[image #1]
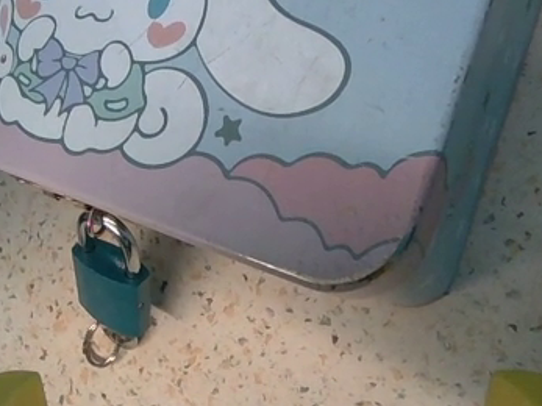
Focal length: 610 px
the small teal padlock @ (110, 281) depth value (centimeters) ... 17
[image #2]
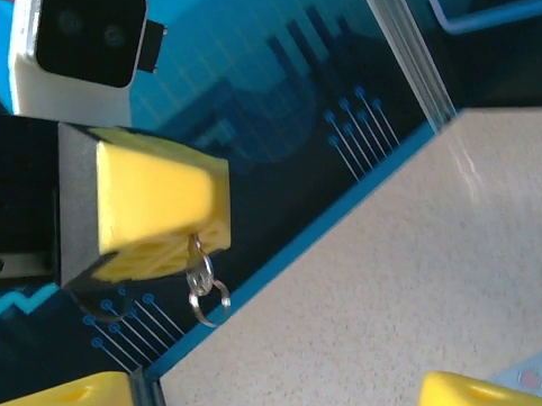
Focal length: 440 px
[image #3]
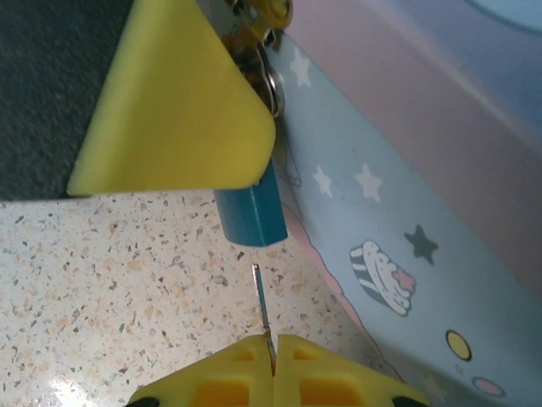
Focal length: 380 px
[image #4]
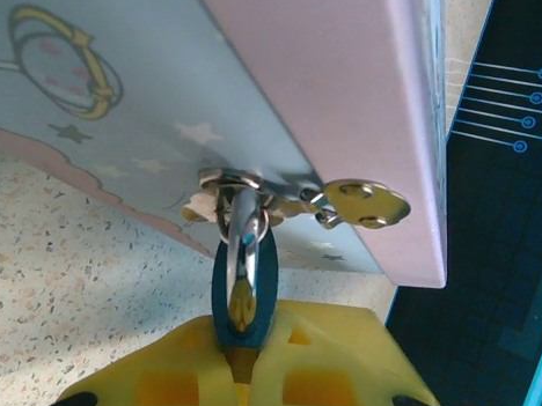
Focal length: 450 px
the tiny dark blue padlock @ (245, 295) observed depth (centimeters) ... 7
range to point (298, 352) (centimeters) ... 8
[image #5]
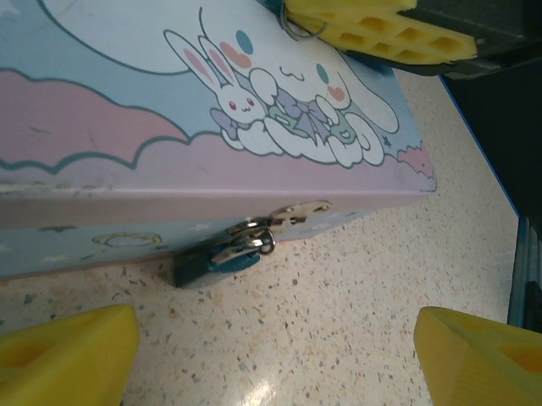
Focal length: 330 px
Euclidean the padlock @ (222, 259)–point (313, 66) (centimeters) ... 7
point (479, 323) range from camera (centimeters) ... 8
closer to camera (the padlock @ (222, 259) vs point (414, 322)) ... padlock @ (222, 259)
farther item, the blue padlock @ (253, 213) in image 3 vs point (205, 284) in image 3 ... point (205, 284) in image 3
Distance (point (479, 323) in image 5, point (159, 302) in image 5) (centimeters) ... 10
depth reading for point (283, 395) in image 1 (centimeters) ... 18
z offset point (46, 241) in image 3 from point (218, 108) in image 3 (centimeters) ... 10
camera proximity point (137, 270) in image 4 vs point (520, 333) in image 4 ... point (137, 270) in image 4
